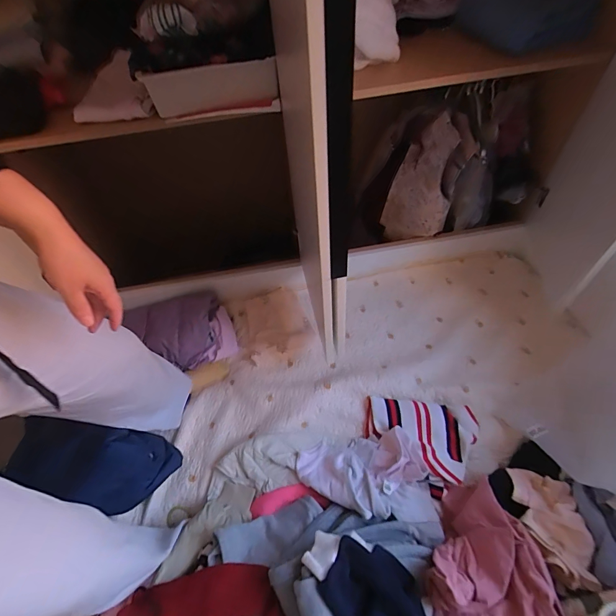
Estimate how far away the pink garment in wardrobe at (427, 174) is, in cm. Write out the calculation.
Opposite edges: (458, 111), (402, 240)
Actual size ≈ 43.5 cm
Size in the image = √((458 - 402)² + (240 - 111)²) = 141 px
Focal length ≈ 360 px
Distance from the camera = focal length · actual size / size in the image = 360 · 43.5 / 141 = 111.1 cm
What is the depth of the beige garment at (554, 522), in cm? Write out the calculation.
Opposite edges: (528, 470), (582, 589)
Actual size ≈ 26.0 cm
Size in the image = √((582 - 528)² + (589 - 470)²) = 131 px
Distance from the camera = focal length · actual size / size in the image = 360 · 26.0 / 131 = 71.5 cm
